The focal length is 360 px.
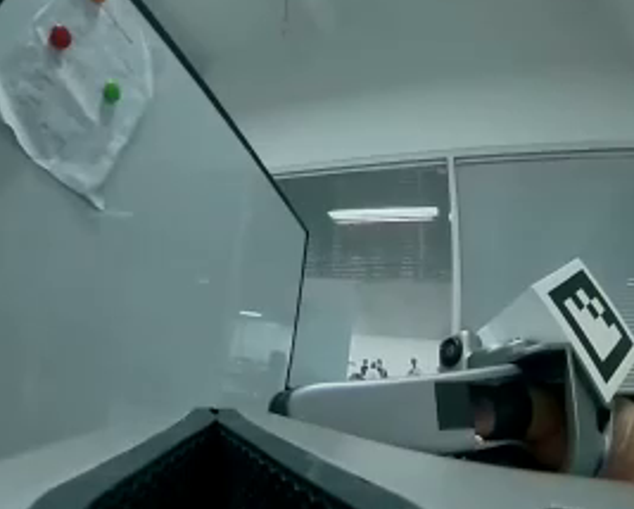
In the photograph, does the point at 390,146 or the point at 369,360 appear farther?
the point at 390,146

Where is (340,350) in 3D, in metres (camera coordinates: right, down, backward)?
(0.135, 0.509, -1.927)

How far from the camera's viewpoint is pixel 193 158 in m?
0.618

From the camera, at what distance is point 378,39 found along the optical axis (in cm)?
241.8

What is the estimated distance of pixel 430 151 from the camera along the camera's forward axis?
2.075 m

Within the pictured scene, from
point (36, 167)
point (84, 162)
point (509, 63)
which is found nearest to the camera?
point (36, 167)

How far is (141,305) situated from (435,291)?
1638mm

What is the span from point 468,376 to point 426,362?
1.775 m

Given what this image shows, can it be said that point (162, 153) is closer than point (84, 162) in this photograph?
No

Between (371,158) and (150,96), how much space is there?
1.817m

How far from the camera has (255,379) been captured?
942 millimetres

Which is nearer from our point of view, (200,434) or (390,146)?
(200,434)

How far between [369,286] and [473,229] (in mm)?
621

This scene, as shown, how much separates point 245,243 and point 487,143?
1.724 meters

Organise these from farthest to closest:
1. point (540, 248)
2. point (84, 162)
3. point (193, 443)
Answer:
1. point (540, 248)
2. point (84, 162)
3. point (193, 443)

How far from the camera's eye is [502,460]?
0.516ft

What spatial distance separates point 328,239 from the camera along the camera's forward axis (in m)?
2.134

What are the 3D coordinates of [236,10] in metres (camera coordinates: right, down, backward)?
(-0.537, -1.920, -2.418)

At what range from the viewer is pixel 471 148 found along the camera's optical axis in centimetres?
200.8

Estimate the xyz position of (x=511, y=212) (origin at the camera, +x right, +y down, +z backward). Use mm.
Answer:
(1027, -204, -1874)

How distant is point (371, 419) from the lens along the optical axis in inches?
5.76

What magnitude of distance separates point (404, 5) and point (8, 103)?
9.514 ft

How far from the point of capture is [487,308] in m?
1.782
